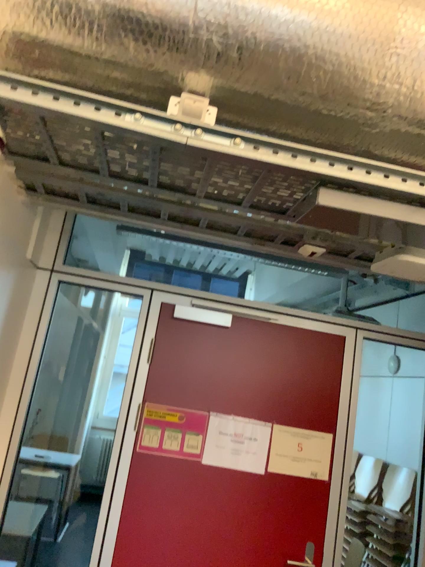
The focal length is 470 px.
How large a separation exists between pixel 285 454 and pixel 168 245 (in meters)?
1.76

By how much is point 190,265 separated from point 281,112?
2.23m

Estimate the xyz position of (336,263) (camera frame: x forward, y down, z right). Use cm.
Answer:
(185, -5, 49)

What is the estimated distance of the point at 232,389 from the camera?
7.36 ft

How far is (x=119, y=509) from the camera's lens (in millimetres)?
2059

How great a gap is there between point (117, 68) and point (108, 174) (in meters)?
0.33

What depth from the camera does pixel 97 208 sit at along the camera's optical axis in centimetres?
182

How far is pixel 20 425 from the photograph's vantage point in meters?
2.14

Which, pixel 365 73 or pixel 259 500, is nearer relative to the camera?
pixel 365 73

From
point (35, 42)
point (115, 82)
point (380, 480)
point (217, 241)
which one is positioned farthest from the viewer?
point (380, 480)

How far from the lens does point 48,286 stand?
7.13ft

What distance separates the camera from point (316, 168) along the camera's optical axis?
3.91ft

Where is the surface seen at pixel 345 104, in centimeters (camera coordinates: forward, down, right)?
(122, -45, 34)

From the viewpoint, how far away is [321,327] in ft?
7.79

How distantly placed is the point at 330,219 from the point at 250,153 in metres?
0.31

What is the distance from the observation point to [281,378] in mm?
2289

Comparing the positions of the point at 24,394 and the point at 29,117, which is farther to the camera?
the point at 24,394

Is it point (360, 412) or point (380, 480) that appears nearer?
point (380, 480)

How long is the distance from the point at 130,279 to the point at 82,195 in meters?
0.78

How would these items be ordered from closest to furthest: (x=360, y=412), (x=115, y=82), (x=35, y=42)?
(x=35, y=42)
(x=115, y=82)
(x=360, y=412)

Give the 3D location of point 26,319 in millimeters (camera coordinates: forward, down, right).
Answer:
(2041, 179, -798)

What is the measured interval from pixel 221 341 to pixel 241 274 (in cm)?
128

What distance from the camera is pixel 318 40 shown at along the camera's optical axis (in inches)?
45.2
